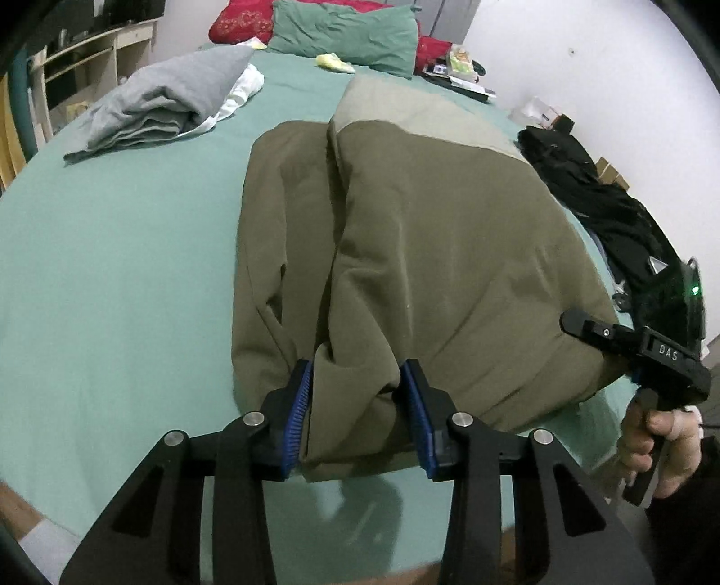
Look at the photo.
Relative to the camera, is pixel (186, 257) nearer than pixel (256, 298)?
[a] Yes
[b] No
[b] No
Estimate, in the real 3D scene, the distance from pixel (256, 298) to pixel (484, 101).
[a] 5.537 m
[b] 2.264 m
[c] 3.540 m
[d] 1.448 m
[d] 1.448 m
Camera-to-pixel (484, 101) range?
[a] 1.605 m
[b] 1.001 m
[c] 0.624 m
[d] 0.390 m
[b] 1.001 m
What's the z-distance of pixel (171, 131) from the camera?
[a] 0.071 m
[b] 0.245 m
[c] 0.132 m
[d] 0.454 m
[b] 0.245 m
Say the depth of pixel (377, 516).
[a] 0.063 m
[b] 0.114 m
[b] 0.114 m
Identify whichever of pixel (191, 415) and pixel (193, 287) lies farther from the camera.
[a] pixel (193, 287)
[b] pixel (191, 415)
[a] pixel (193, 287)
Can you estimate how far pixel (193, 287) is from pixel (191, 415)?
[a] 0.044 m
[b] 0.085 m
[b] 0.085 m
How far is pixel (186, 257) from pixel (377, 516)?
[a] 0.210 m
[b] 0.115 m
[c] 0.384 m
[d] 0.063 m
[a] 0.210 m
